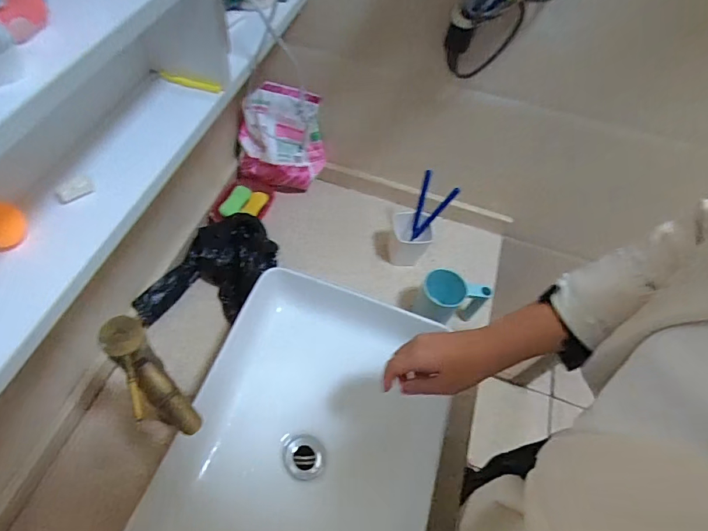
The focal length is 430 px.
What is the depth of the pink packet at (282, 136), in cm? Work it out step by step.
Edges: (279, 83), (280, 191)
Actual span ≈ 22.5 cm
Span in pixels = √((280 − 279)² + (191 − 83)²) = 108 px
Distance from the camera = focal length × actual span ÷ span in pixels = 430 × 22.5 ÷ 108 = 89.6 cm
